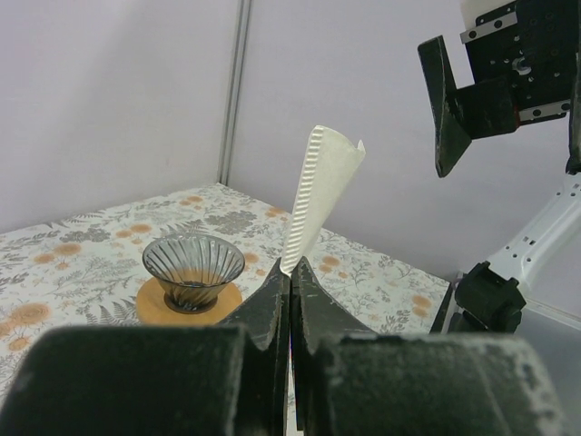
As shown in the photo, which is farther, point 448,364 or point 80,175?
point 80,175

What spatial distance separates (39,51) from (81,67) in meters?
0.071

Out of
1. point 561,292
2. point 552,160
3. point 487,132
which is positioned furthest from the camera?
point 561,292

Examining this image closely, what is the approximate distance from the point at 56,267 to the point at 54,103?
299 millimetres

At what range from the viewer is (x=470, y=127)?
331 mm

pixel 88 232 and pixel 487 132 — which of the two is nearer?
pixel 487 132

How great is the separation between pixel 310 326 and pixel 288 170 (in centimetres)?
94.6

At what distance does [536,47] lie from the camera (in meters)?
0.270

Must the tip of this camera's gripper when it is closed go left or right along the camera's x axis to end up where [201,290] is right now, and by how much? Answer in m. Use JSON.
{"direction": "left", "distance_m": 0.095}

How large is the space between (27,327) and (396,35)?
33.90 inches

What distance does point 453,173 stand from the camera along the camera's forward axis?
80.3cm

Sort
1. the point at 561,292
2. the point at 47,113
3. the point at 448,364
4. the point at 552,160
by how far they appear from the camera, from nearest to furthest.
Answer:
the point at 448,364
the point at 47,113
the point at 552,160
the point at 561,292

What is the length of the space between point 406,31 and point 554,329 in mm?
693

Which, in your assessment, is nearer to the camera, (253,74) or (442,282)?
(442,282)

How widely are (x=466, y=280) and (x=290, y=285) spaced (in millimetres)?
512

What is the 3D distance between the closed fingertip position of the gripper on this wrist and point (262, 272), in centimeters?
55.4

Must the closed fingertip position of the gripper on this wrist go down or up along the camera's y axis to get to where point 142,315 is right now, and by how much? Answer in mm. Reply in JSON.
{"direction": "down", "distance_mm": 83}

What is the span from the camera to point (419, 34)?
76.4cm

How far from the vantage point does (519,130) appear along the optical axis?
0.721 m

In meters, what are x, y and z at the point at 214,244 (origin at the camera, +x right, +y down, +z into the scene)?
(-0.100, 0.032, 0.439)

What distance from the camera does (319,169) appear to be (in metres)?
0.120

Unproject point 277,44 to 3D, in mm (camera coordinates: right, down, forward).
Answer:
(-49, -459, 932)

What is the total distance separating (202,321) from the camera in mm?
387

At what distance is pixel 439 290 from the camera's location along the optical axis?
2.499 feet

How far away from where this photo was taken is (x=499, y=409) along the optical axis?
0.030 m

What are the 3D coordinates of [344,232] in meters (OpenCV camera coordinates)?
(0.131, 0.035, 0.964)

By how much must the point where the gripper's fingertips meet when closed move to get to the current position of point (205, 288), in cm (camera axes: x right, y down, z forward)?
(-9.1, 5.2, 21.7)
